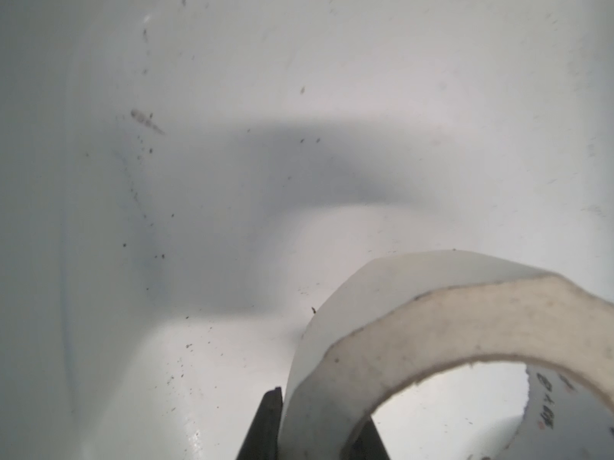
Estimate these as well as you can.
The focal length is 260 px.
- estimated depth of the surface at (580, 196) (cm): 15
- direct distance the surface at (343, 255)–the surface at (307, 42) (cm): 11
- the surface at (253, 375) camera range (cm): 15
- camera-to-surface at (307, 42) distance (cm): 14
- true distance the surface at (258, 239) to the surface at (580, 196) (cm): 20
- range the surface at (253, 375) to the surface at (322, 218) (cm): 9
- camera-to-surface at (343, 255) distance (cm): 15
